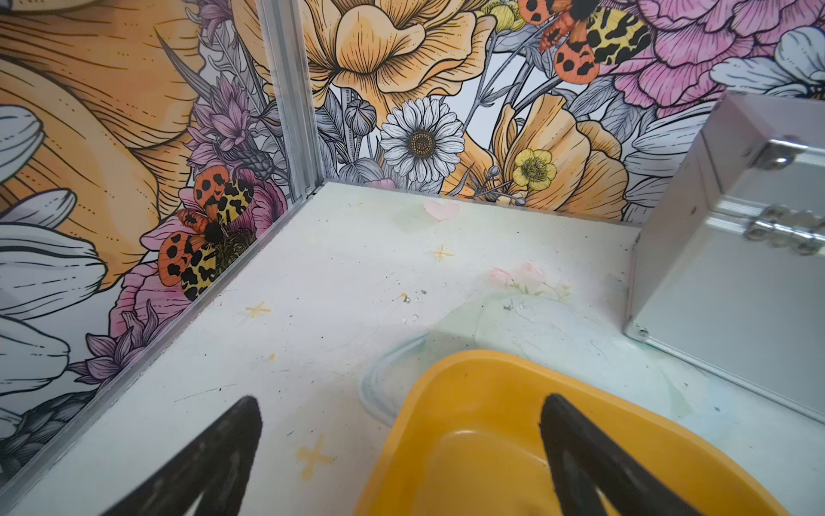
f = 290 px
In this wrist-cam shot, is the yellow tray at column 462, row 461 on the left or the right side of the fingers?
right
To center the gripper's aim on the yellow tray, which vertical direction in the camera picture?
down
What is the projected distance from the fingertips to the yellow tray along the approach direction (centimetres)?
4.2 cm
